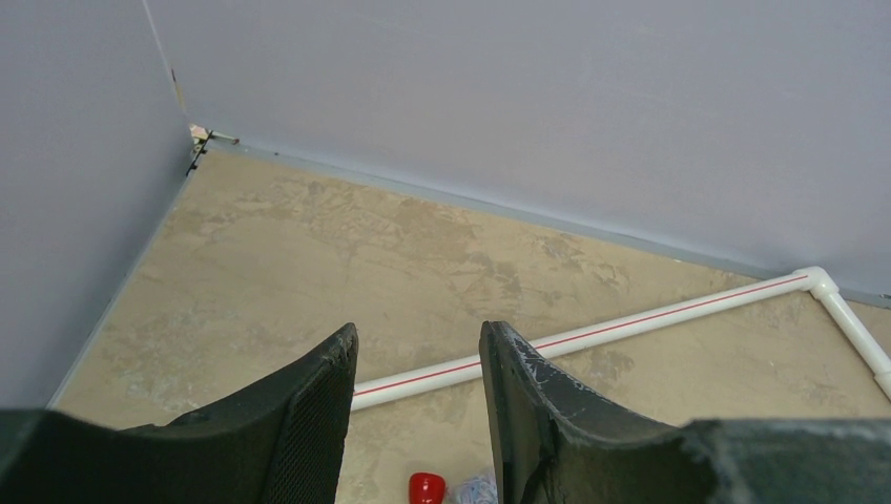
Say how far the tool tip is from the red knob.
approximately 32.9 centimetres
